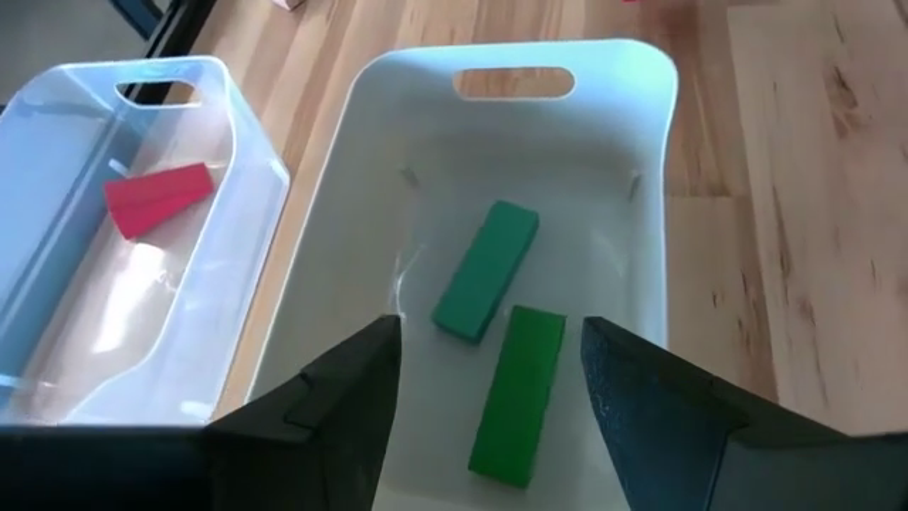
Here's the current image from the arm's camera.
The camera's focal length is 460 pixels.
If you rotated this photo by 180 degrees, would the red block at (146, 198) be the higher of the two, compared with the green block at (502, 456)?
no
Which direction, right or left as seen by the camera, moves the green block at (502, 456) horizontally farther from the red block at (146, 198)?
right
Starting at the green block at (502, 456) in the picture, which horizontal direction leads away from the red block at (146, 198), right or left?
right
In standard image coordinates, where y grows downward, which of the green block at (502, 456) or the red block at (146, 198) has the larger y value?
the green block
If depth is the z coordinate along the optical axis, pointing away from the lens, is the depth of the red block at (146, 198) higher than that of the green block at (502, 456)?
yes
